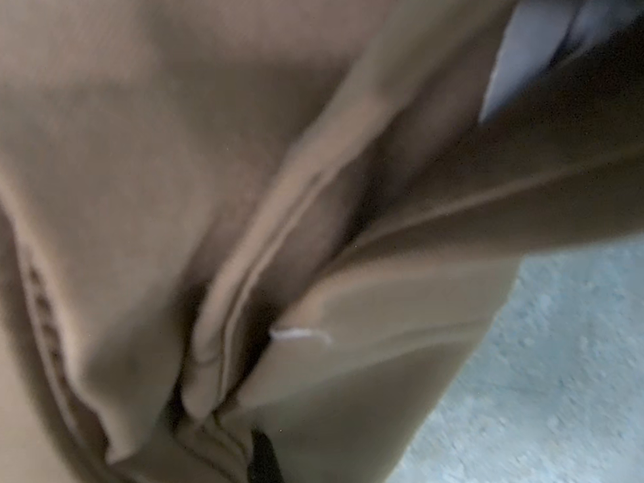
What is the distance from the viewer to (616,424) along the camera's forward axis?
0.417ft

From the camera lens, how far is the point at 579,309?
0.386ft

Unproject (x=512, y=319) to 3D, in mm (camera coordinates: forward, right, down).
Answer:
(115, 41, 16)

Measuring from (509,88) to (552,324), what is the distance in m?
0.053

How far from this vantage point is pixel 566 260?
0.374 feet

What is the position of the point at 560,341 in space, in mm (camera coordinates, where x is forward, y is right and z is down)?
(119, 52, 21)

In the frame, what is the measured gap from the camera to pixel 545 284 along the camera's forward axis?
0.376 feet

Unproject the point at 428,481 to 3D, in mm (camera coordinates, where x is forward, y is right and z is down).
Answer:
(121, 24, 54)

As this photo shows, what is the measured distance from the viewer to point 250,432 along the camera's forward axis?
95 millimetres

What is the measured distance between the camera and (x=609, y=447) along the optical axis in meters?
0.128

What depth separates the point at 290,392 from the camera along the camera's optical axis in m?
0.096

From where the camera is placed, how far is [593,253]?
11.5 cm

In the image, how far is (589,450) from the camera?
0.128 meters

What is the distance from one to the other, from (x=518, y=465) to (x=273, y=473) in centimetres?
7.0
